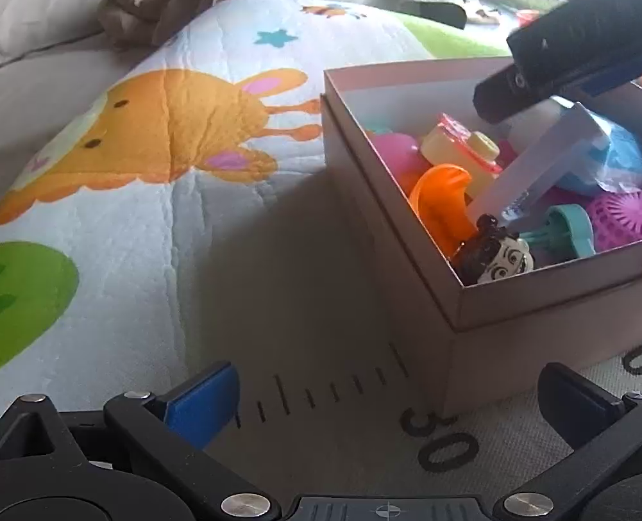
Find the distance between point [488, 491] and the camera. 15 cm
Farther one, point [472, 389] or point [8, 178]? Point [8, 178]
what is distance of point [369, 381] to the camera 19 cm
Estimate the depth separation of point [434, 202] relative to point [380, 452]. 6 cm
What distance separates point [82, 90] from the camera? 75 cm
